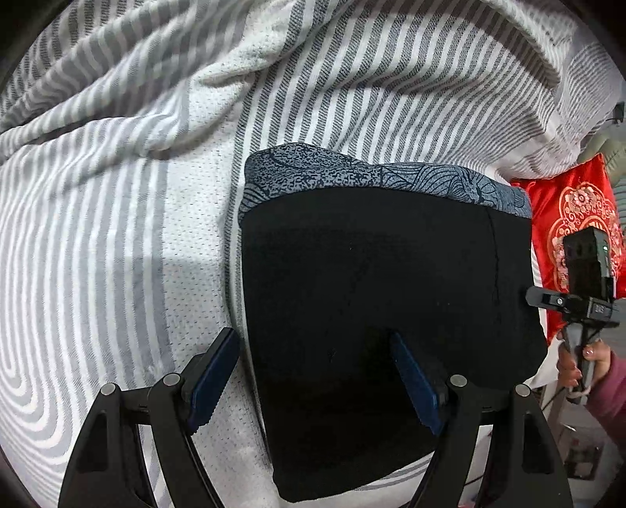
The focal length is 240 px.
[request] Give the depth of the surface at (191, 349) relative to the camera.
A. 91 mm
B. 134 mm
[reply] B. 134 mm
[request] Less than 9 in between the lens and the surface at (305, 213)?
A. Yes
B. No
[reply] A. Yes
